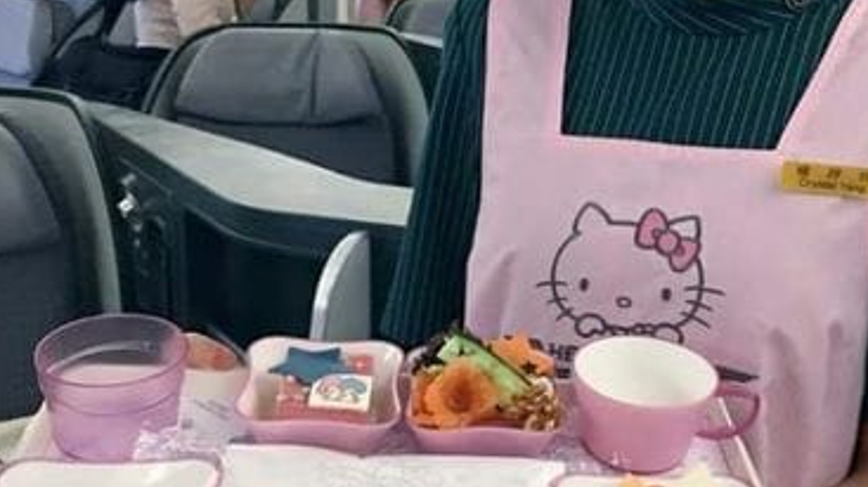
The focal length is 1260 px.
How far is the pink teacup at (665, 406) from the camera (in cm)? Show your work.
Opposite edges: (574, 404), (758, 404)
Physical size ≈ 12.0 cm
Apparent size = 758 − 574 = 184 px
Depth = focal length × physical size ÷ apparent size = 1260 × 12.0 ÷ 184 = 82.2 cm
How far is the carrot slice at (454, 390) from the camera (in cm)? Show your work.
Opposite edges: (411, 396), (499, 396)
Physical size ≈ 5.7 cm
Apparent size = 499 − 411 = 88 px
Depth = focal length × physical size ÷ apparent size = 1260 × 5.7 ÷ 88 = 81.6 cm
